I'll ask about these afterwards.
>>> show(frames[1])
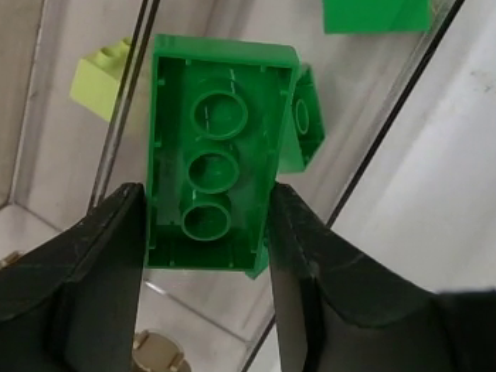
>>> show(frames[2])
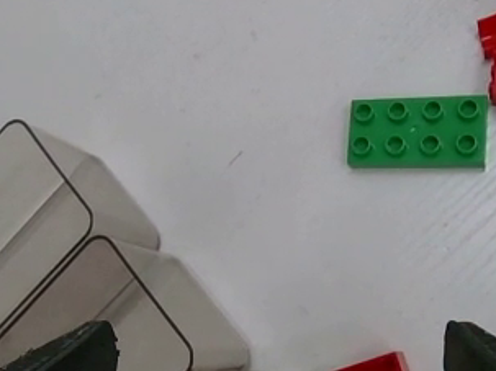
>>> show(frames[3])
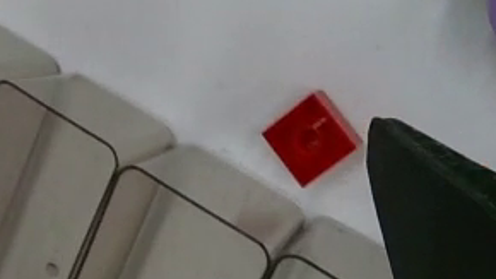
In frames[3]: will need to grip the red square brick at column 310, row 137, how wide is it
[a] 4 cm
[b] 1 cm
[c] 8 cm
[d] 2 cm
a
